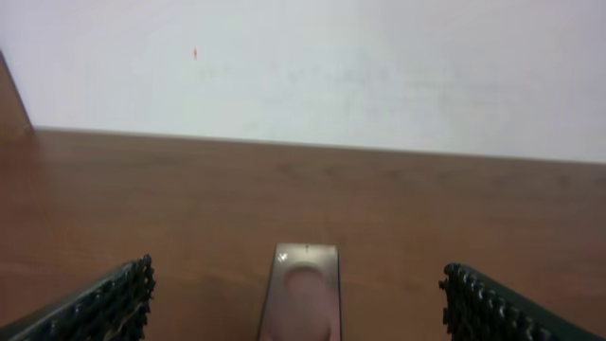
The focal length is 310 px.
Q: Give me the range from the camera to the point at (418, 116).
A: It's roughly 61.2 centimeters from the lens.
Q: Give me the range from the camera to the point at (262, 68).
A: It's roughly 56.5 centimeters from the lens.
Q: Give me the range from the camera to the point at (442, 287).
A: It's roughly 34.3 centimeters from the lens.
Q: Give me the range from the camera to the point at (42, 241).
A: It's roughly 36.0 centimeters from the lens.
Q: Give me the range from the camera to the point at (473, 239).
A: It's roughly 41.9 centimeters from the lens.
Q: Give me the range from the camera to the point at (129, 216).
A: It's roughly 40.8 centimeters from the lens.
